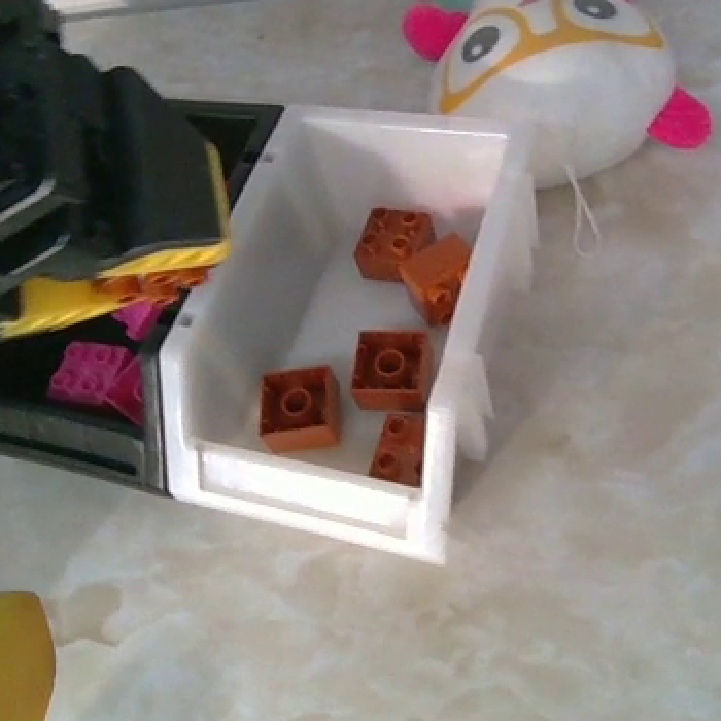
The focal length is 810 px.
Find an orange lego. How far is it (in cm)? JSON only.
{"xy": [297, 398], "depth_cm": 36.2}
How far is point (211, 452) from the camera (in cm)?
32.5
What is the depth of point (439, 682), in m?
0.308
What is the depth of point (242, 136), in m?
0.397
